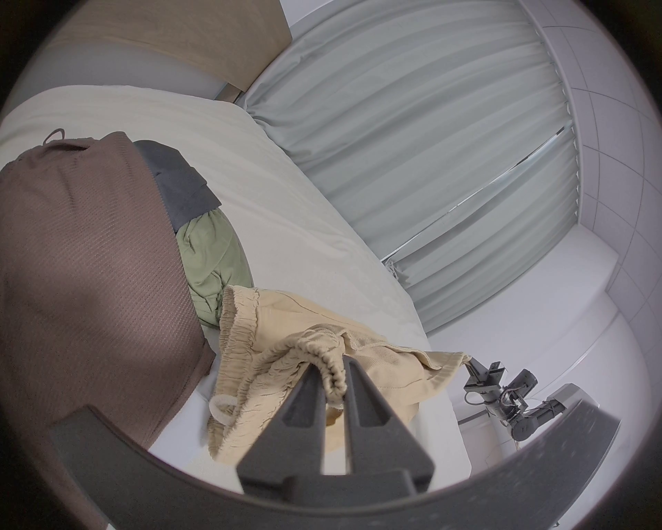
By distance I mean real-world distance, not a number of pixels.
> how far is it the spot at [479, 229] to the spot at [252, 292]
161.9 centimetres
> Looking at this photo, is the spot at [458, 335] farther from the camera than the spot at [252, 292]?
yep
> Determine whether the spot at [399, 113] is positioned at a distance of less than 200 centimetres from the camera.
yep
